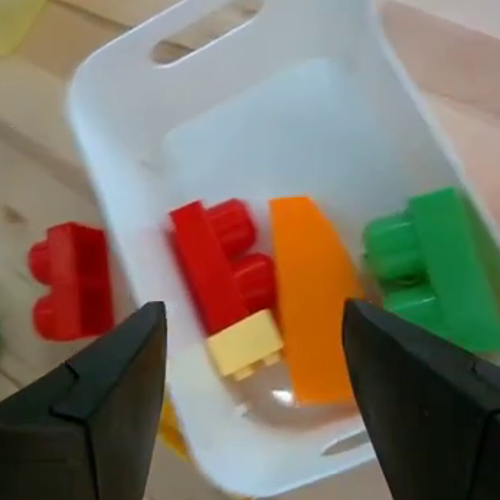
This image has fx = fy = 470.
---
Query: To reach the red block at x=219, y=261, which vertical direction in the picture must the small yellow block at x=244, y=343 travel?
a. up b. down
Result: a
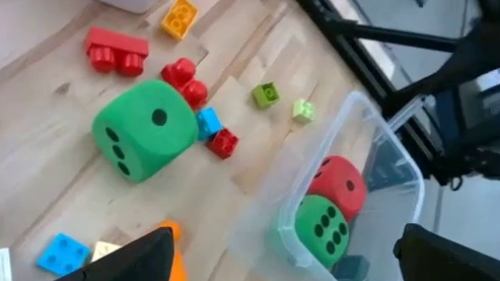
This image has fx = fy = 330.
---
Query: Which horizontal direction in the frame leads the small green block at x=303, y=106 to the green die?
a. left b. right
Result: a
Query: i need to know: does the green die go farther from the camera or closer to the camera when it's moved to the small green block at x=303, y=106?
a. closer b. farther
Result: b
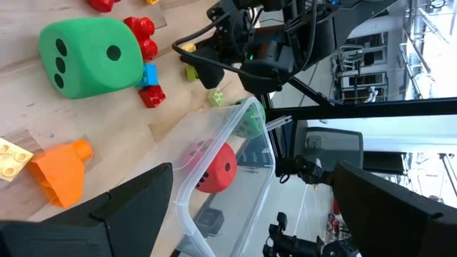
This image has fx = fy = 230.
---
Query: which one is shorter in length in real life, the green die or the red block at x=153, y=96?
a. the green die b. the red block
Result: b
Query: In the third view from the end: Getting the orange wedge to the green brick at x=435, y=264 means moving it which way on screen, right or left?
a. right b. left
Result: a
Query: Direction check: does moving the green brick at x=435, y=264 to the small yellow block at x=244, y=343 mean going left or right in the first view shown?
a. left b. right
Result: a
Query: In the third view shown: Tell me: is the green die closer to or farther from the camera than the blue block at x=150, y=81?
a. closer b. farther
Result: a
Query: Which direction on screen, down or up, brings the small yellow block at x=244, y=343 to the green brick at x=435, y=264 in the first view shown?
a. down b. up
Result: b
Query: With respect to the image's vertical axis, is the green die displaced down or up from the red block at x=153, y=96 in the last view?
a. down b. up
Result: b
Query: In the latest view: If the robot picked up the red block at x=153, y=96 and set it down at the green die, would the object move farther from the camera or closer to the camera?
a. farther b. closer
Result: b
